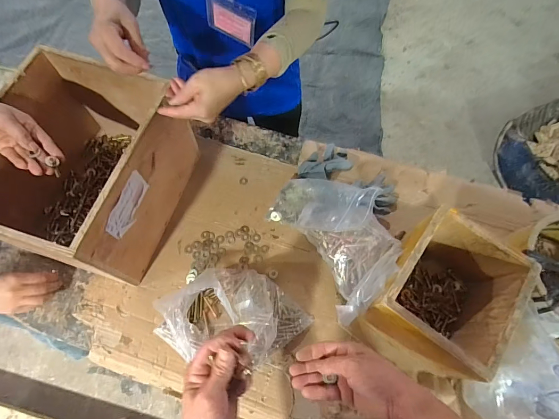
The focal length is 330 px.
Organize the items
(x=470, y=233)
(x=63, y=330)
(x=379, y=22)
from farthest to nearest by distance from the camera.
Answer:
(x=379, y=22) → (x=63, y=330) → (x=470, y=233)

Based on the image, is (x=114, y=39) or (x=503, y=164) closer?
(x=114, y=39)

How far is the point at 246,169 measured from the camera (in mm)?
752

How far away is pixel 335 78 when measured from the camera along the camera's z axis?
1.778m

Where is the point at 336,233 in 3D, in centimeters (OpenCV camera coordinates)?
(10.8, 4.6, 62.3)

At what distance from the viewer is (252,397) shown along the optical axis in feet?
1.918

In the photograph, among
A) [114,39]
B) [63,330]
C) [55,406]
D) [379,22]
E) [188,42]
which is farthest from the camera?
[379,22]

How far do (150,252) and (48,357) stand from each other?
99.9 cm

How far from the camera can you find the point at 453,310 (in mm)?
629

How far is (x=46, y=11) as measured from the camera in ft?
6.371

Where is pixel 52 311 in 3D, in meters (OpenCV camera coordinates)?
(-0.434, 0.195, 0.631)

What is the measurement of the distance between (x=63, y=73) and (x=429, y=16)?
198.7cm

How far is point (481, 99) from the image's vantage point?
166.4cm

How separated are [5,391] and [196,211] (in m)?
1.189

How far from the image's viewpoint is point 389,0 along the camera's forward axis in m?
1.936

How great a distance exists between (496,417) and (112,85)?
2.850 ft

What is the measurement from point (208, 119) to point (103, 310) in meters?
0.422

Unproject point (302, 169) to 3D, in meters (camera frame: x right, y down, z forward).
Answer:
(0.052, -0.090, 0.735)

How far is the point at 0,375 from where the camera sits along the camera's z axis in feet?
4.065

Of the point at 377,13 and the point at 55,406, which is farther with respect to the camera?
the point at 377,13

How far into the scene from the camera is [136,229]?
0.581 metres

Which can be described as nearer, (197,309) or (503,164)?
(197,309)

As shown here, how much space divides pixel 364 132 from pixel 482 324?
1.284 m
